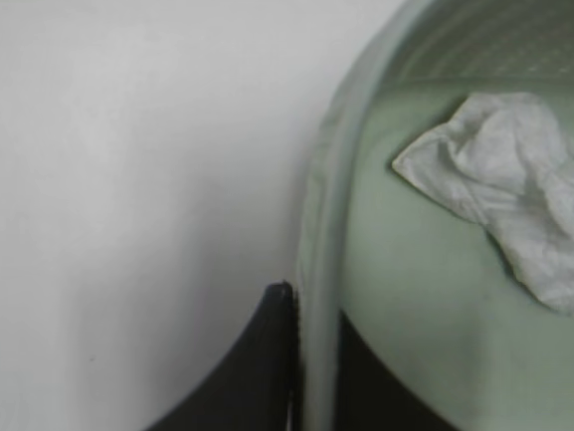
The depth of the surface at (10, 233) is 19.9 cm.
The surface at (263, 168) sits 21.4 cm from the camera.
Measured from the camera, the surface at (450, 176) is 18.1 cm away.
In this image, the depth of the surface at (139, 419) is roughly 21.4 cm.
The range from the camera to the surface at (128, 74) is 20.1 cm.
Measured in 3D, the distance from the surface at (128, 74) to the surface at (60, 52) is 2.7 cm.
